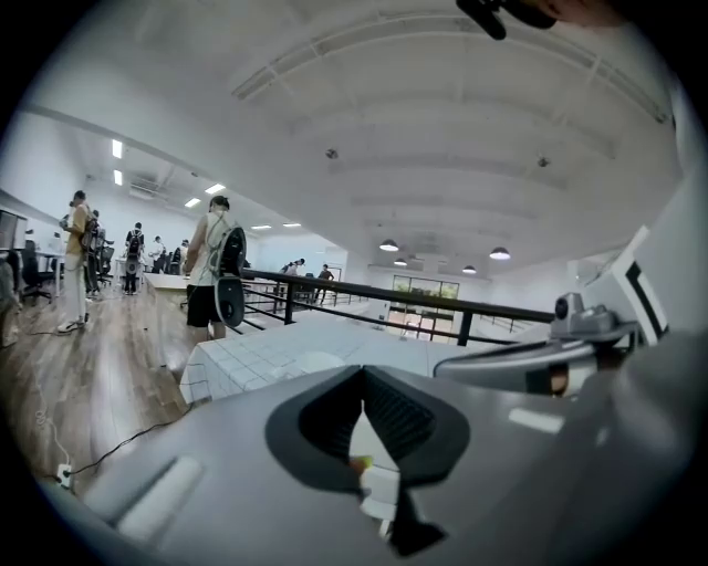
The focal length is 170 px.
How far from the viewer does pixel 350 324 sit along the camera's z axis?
3.384ft

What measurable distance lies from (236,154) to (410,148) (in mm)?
2776

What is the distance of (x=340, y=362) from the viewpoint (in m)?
0.511

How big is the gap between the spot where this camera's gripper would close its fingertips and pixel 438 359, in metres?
0.669

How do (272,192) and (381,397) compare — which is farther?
(272,192)

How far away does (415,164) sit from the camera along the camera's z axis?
8.852 ft

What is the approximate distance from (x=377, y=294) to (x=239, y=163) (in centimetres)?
260.5

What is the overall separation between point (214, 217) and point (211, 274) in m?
0.495

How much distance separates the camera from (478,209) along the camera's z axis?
3.333 m

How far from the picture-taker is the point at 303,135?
223.2 cm

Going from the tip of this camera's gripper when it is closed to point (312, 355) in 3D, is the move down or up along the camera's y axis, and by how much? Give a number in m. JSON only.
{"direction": "down", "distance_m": 0.195}

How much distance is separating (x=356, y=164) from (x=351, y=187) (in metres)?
0.742

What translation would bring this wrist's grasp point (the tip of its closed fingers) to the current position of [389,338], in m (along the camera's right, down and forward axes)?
(0.156, 0.246, 0.735)

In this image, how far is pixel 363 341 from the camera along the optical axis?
75.8 centimetres

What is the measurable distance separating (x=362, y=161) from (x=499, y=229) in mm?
3997

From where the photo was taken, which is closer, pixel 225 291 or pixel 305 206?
pixel 225 291

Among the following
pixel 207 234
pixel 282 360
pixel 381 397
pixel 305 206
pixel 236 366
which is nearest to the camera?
pixel 381 397

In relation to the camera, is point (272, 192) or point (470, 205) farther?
point (470, 205)

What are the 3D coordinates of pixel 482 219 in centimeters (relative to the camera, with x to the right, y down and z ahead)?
(321.7, -164.3, 357.8)

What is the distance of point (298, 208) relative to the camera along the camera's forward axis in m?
2.971

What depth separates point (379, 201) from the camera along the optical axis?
4.017 m

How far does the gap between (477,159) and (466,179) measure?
53.0 cm

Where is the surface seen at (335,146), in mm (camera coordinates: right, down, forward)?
(-422, -2465, 2491)

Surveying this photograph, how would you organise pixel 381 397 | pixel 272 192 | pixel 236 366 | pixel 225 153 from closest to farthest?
1. pixel 381 397
2. pixel 236 366
3. pixel 225 153
4. pixel 272 192

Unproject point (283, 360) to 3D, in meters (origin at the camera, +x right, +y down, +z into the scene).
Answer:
(-0.229, 0.240, 0.452)

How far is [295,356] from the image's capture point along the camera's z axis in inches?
19.64

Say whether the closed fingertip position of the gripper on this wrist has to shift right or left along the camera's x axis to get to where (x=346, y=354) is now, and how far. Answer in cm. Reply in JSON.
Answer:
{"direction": "left", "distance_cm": 5.4}
